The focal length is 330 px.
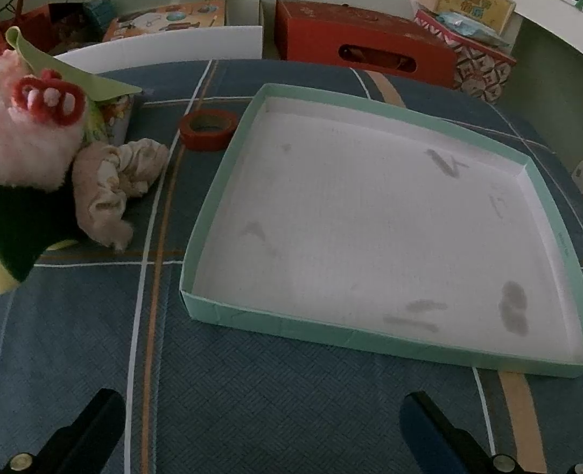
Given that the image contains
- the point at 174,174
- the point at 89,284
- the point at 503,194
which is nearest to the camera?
the point at 89,284

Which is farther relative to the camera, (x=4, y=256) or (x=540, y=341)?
(x=540, y=341)

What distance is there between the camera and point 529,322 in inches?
7.72

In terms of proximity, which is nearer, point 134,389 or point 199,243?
point 134,389

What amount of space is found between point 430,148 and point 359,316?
0.211m

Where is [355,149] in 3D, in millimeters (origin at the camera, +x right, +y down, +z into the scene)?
(57, -79, 287)

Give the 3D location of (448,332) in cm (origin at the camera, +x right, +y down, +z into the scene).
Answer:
(9.9, 5.5, 18.5)

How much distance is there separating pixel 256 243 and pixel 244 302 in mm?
43

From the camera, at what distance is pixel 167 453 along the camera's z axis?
0.414 ft

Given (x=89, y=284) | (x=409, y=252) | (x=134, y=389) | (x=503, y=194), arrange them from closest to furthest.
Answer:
(x=134, y=389)
(x=89, y=284)
(x=409, y=252)
(x=503, y=194)

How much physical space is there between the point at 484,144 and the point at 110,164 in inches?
13.37

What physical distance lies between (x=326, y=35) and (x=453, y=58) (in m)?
0.256

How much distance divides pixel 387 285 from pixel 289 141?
0.501ft

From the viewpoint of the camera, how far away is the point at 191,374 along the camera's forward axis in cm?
15.5

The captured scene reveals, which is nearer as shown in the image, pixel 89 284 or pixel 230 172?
pixel 89 284

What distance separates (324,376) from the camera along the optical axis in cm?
16.3

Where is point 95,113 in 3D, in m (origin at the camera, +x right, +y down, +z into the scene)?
(-0.170, -0.119, 0.247)

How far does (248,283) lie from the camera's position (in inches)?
7.51

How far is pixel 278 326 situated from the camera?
15.9 cm

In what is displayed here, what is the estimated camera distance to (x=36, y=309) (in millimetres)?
165

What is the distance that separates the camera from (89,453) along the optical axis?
0.061m

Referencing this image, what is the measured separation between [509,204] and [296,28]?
0.432 meters

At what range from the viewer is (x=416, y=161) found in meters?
0.289
